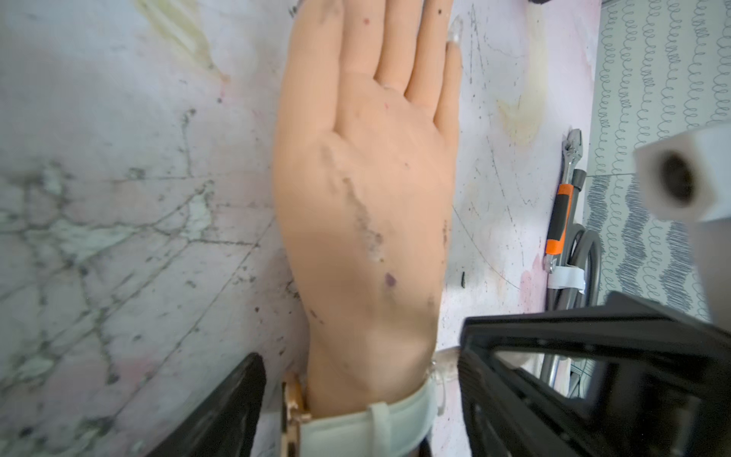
1. Distance of the watch at (367, 427) from the lens in inches?
From the viewpoint of this photo, the watch at (367, 427) is 3.1 inches away.
2. Depth reading at the scuffed pink floral mat at (118, 198) in inches?
Looking through the camera, the scuffed pink floral mat at (118, 198) is about 2.7 inches away.
3. How far away from the viewer does the surface at (347, 91) sit in inches?
The distance from the camera to the surface at (347, 91) is 3.4 inches.
4. What's the depth to the surface at (136, 258) in inches?
The picture puts the surface at (136, 258) at a depth of 2.8 inches.
